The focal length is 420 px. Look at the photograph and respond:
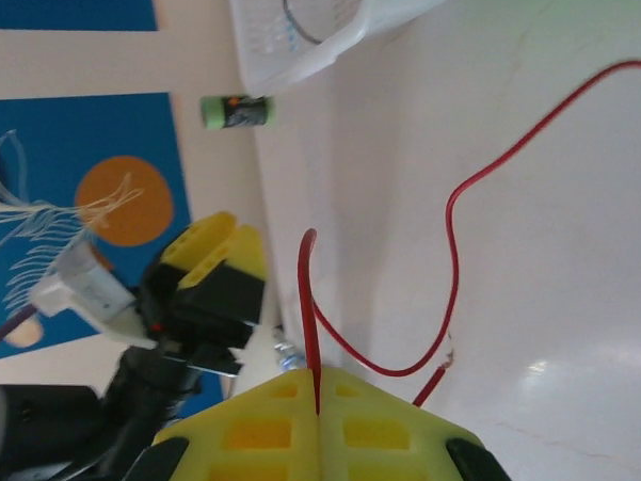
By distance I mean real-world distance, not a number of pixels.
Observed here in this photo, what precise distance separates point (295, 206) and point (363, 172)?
0.687ft

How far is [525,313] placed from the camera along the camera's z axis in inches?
12.45

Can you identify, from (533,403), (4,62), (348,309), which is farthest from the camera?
(4,62)

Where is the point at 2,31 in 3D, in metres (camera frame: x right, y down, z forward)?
(-0.505, -0.332, 0.649)

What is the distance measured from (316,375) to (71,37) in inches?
32.41

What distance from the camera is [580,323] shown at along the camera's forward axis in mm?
278

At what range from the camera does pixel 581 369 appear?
0.284m

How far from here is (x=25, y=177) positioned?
67.4 centimetres

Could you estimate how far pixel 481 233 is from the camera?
339 millimetres

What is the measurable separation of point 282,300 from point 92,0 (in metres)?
0.622

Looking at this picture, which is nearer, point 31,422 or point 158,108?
point 31,422

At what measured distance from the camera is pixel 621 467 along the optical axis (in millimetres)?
273

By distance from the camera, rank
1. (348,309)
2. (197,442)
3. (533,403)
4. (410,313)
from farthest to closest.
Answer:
(348,309) → (410,313) → (533,403) → (197,442)

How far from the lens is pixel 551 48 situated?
0.260m

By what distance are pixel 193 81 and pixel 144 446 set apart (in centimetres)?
67.0

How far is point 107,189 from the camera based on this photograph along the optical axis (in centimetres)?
72.8

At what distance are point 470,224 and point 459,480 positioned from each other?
1.031ft

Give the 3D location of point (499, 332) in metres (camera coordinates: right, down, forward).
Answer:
(0.145, 0.074, 0.342)

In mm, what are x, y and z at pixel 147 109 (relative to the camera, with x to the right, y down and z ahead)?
(-313, -238, 749)

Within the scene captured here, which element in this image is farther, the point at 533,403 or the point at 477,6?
the point at 533,403

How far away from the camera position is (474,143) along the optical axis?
12.94 inches

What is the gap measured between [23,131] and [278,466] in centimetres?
80.5

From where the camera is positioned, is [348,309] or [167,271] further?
[348,309]
